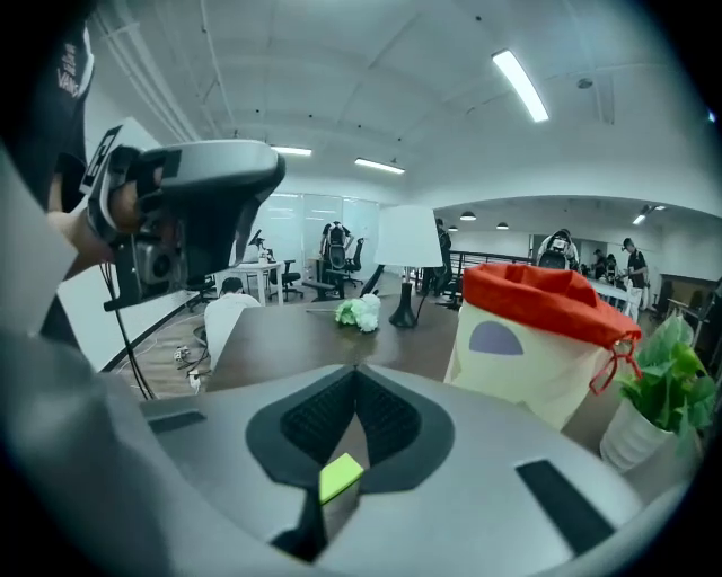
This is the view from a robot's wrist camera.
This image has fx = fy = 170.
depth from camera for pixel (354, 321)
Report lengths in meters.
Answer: It's about 0.527 meters away.
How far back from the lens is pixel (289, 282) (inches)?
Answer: It's 129.6 inches away.
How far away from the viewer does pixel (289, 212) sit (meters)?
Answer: I'd estimate 3.940 meters.
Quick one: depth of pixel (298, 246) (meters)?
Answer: Maybe 4.136 meters.
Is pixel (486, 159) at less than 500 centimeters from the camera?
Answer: yep
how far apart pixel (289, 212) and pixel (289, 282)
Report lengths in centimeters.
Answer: I'd say 192.7 centimeters.
